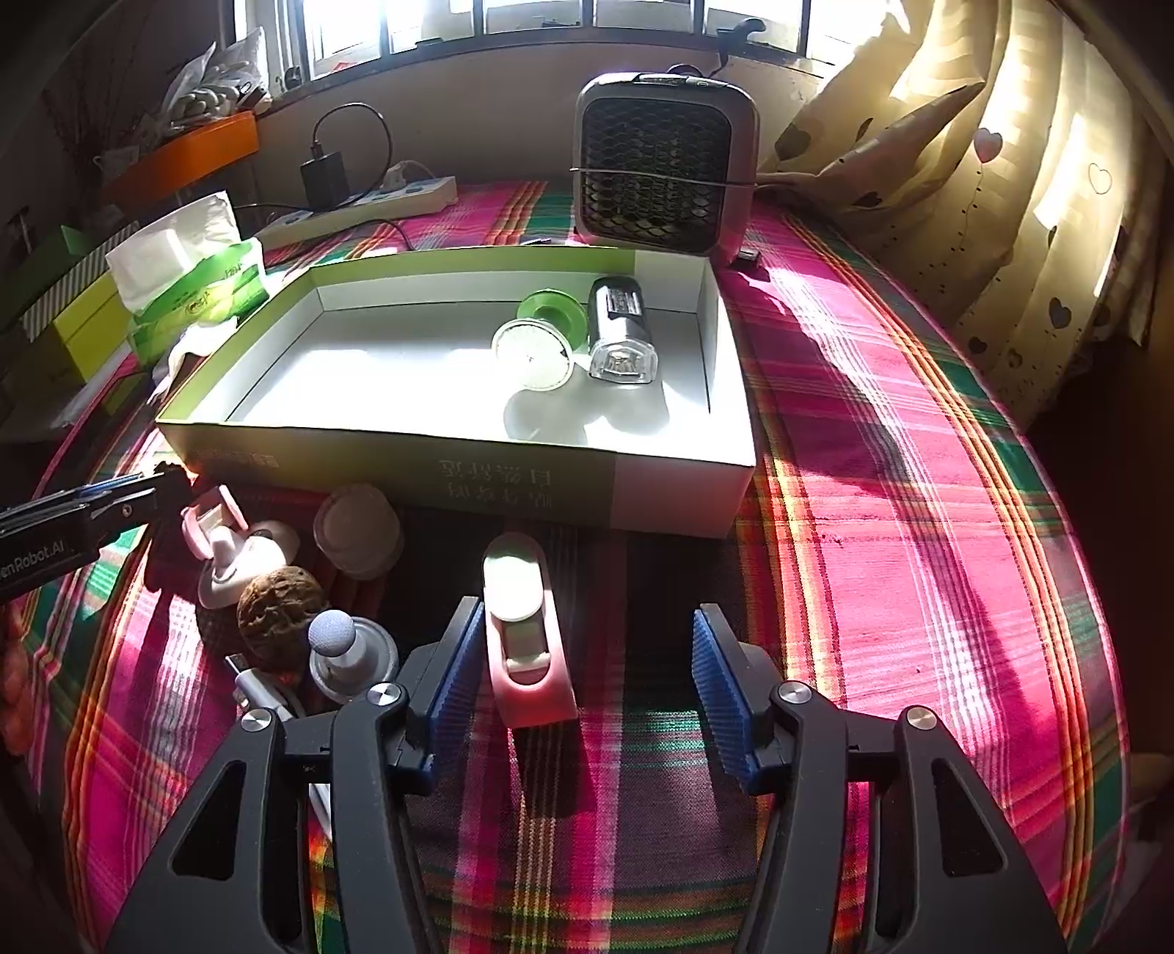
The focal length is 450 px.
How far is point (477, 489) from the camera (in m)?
0.132
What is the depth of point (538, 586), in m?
0.108
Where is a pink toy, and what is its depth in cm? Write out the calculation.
Pixel: (527, 664)
Endpoints: (486, 637), (557, 622)
Apparent span = √((557 - 486)² + (637 - 622)²) = 73 px
Physical span ≈ 1.7 cm
Distance from the camera = focal length × physical span / apparent span = 450 × 1.7 / 73 = 10.5 cm
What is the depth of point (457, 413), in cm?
17.6
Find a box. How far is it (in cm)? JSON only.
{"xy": [365, 372], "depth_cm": 19.7}
